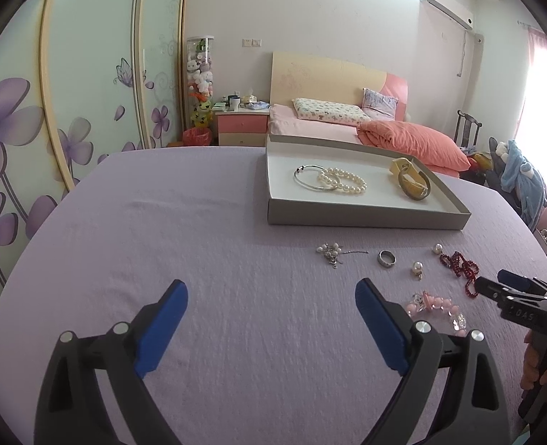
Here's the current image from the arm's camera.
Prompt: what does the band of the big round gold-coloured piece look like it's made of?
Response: It looks like gold-coloured metal.

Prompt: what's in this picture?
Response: A two-fingered gripper over a table with small jewelry-like items and an open box, in a bedroom with a pink bed behind.

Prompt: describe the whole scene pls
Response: A bedroom with a large smooth table in front, holding a shallow open box and several small loose jewelry-like pieces. Dark gripper fingers with blue pads reach in from the bottom, and a person's hand is at the right edge. Behind the table there's a bed with pink bedding, a small nightstand and a wardrobe with purple flower designs.

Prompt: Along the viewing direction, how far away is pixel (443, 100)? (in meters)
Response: 1.86 meters.

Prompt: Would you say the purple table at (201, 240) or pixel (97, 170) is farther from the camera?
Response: Pixel (97, 170).

